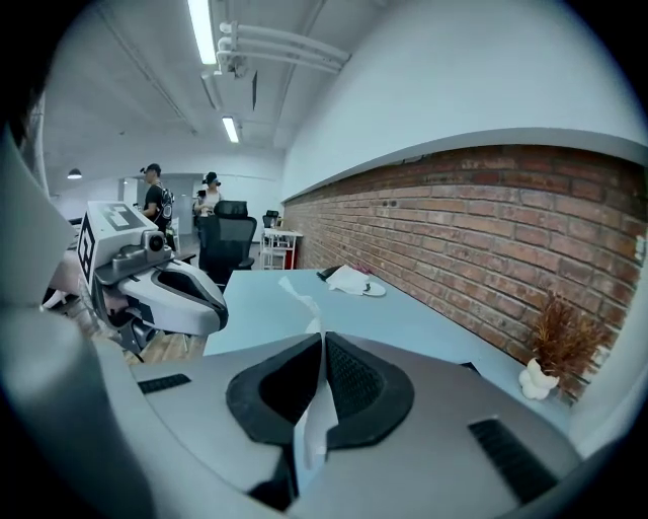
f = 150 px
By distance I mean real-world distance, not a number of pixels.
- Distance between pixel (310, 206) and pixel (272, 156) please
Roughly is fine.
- 3332 millimetres.
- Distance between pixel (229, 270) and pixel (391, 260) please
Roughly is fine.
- 1402 millimetres.
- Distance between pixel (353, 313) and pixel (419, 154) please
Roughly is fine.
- 758 millimetres.
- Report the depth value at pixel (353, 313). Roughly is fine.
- 511 millimetres.
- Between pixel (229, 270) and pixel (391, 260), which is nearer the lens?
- Pixel (391, 260).
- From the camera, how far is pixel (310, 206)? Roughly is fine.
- 2235 millimetres.
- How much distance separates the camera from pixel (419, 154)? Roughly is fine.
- 564 millimetres.
